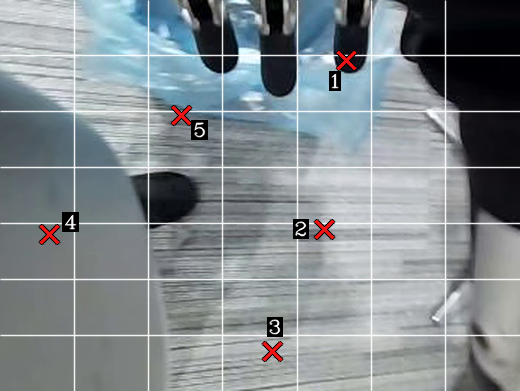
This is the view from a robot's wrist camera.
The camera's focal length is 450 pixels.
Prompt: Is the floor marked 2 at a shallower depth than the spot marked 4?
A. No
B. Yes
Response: A

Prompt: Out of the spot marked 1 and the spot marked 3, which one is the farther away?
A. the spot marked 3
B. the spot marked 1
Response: A

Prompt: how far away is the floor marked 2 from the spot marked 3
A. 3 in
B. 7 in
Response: B

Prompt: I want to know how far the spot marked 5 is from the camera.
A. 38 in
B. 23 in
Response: B

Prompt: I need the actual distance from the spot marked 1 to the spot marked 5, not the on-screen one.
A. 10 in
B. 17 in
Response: B

